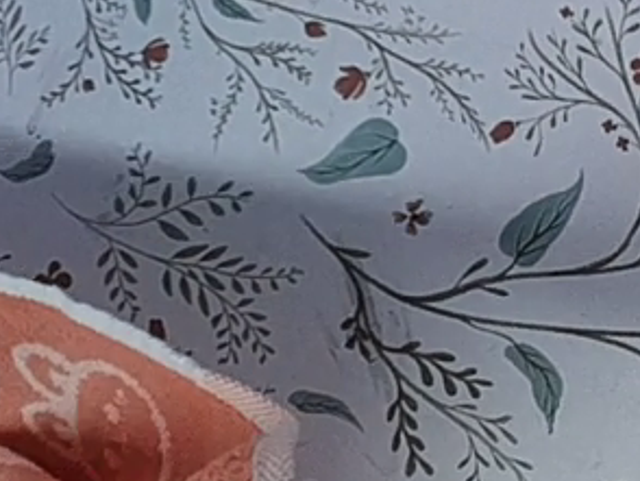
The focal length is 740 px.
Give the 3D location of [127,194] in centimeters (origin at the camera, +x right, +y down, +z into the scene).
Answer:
(-6.8, -1.6, 25.6)

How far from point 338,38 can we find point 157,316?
112 mm

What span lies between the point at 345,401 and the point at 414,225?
0.057 metres

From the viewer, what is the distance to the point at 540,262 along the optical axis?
0.692ft

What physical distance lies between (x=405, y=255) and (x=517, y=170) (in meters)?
0.042

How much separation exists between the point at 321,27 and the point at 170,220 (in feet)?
0.274

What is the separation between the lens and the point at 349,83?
23.8cm

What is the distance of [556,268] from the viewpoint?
20.9cm

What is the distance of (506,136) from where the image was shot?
0.721 ft

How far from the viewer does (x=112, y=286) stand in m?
0.252

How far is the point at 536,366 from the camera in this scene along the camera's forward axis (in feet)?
0.678

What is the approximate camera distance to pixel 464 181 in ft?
0.728

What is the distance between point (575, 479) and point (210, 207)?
14.4cm

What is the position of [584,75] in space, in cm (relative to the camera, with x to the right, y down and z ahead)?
(8.2, -4.9, 21.5)

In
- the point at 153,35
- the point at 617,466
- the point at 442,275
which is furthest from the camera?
the point at 153,35

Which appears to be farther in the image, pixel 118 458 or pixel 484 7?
pixel 484 7

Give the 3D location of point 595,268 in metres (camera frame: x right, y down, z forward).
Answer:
(0.080, 0.009, 0.206)

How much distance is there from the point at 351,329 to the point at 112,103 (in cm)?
12.3

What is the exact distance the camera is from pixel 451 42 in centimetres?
23.0

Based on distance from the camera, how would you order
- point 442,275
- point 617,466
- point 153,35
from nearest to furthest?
1. point 617,466
2. point 442,275
3. point 153,35

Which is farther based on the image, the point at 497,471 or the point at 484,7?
the point at 484,7

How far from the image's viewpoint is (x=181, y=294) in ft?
0.798

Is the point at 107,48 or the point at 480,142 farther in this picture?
the point at 107,48
